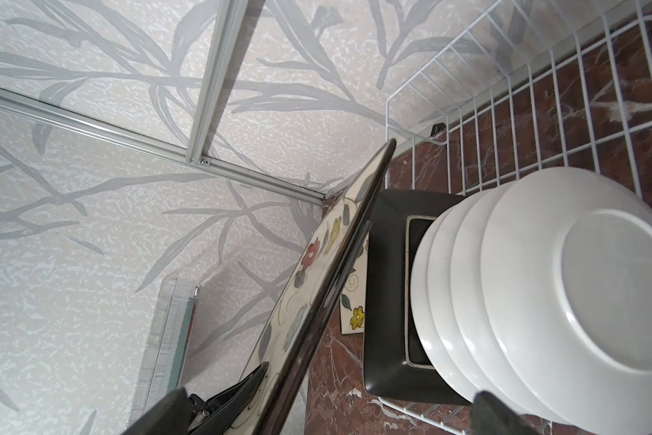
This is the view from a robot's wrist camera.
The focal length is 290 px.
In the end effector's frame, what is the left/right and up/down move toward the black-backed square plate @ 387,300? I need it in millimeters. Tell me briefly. Move 64 mm right and 89 mm down.
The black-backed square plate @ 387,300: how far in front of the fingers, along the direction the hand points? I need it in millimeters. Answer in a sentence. Along the tool axis, the black-backed square plate @ 387,300 sits beyond the tool tip by 164 mm.
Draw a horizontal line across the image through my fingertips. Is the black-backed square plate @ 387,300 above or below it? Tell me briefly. The black-backed square plate @ 387,300 appears above the fingertips in the image.
